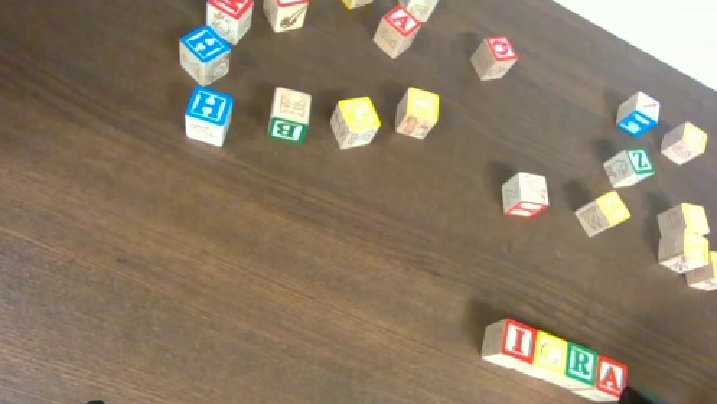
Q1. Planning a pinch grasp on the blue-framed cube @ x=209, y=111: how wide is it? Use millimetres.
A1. 34mm

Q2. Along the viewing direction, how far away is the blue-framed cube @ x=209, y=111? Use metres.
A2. 0.361m

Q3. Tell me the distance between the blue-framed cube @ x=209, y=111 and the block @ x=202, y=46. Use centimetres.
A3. 6.2cm

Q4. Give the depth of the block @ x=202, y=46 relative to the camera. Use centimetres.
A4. 37.8cm

